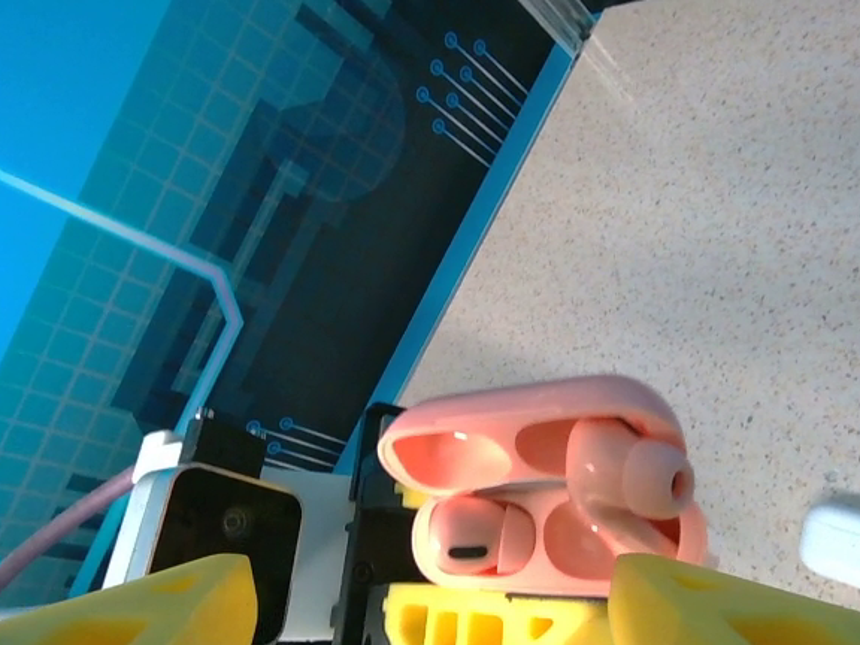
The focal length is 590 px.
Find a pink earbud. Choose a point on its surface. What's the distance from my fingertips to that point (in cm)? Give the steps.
Where the fingertips would meet: pixel (430, 581), depth ~ 9.3 cm
Pink earbud: pixel (481, 536), depth ~ 11.5 cm
Ahead = object depth - fingertip depth = 11.5 - 9.3 = 2.2 cm
Right of the fingertips ~ 1.0 cm
Down from the fingertips ~ -0.1 cm
Total distance = sqrt(ahead**2 + right**2 + down**2) = sqrt(2.2**2 + 1.0**2 + (-0.1)**2) = 2.4 cm
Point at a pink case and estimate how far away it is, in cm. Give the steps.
Pixel: (554, 478)
Edges: (526, 385), (557, 595)
Size in pixels = sqrt((557 - 526)**2 + (595 - 385)**2) = 212 px
Actual size ~ 4.0 cm
Depth = focal length * actual size / size in pixels = 590 * 4.0 / 212 = 11.1 cm
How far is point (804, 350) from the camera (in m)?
0.41
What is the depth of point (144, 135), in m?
0.58
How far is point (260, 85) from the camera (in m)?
0.62
